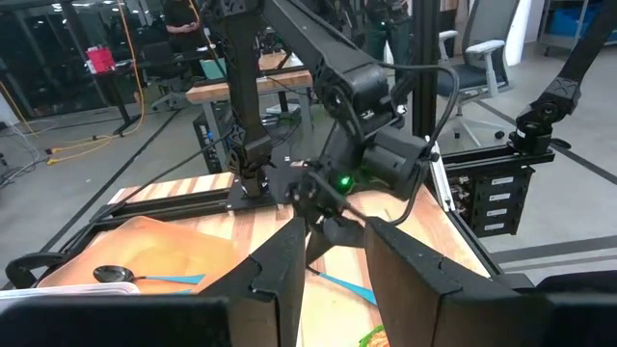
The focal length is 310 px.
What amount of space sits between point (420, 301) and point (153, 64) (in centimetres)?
431.9

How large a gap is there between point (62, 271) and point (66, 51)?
4.934m

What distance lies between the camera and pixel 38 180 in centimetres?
315.9

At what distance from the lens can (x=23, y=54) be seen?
4043 millimetres

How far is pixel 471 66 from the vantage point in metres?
2.650

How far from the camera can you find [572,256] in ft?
4.994

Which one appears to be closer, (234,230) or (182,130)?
(234,230)

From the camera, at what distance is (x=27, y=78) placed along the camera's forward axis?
4.184 metres

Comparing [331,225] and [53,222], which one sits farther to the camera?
[53,222]

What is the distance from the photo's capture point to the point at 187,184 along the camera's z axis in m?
0.820

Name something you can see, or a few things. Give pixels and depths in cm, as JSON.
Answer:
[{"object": "blue handle", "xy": [344, 287], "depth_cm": 47.0}]

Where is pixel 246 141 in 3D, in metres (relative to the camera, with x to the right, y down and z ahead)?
(-0.122, -0.067, 0.595)

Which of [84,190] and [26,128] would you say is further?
[26,128]

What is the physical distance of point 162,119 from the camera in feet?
14.092

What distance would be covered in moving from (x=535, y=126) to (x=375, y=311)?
0.526 metres

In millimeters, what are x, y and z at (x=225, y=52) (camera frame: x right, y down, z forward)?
(-137, -199, 498)

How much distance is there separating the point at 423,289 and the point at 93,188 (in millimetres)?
3403

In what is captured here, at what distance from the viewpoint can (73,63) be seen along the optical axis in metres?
4.182
